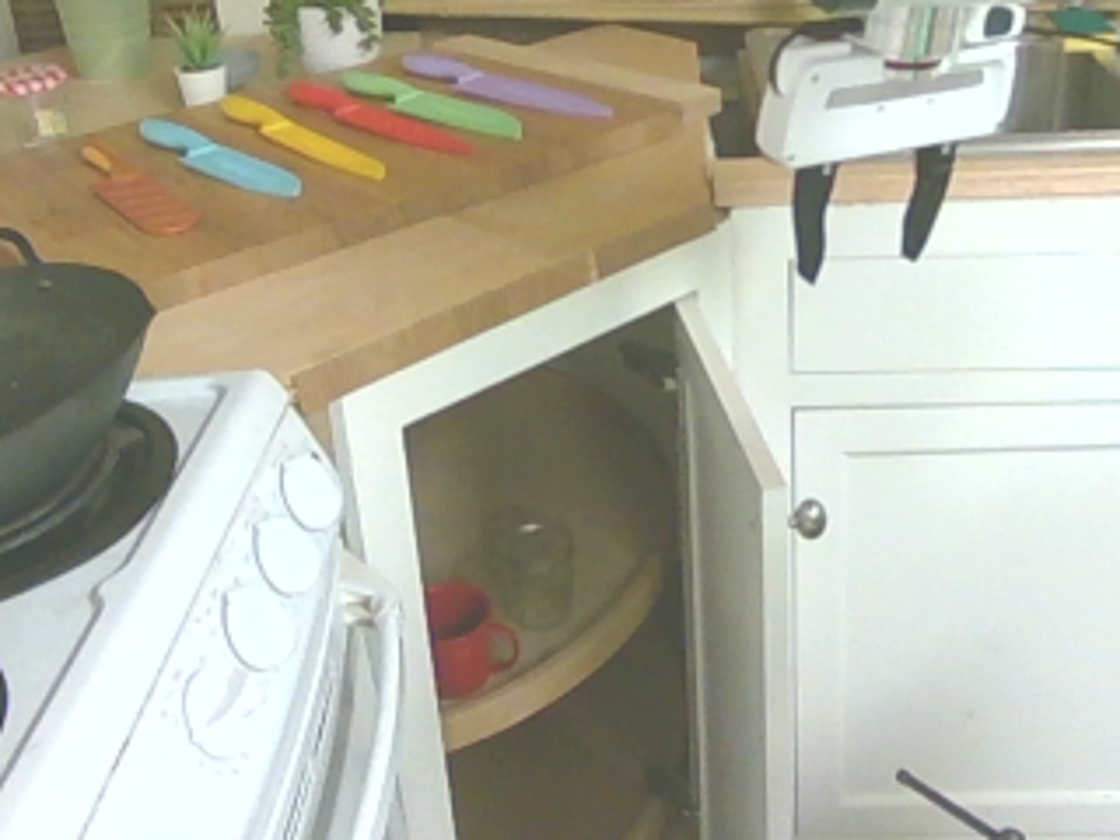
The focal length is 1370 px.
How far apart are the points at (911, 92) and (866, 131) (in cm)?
4.4
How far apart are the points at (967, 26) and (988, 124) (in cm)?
10.6
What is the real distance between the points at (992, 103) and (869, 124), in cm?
10.9
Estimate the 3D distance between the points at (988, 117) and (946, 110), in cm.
4.2
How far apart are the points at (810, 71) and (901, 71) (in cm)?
6.9
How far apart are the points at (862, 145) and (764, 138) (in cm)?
7.2
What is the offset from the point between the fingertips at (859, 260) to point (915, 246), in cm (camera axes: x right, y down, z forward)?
4.3, -1.0, 0.4
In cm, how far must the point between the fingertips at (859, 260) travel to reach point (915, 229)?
4.8
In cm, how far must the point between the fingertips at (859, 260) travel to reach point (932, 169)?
8.6
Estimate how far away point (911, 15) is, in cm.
89.5
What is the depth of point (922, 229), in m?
1.020
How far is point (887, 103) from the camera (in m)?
0.943
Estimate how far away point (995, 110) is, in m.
0.991
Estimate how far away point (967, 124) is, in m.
0.985
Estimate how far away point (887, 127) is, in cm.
95.2
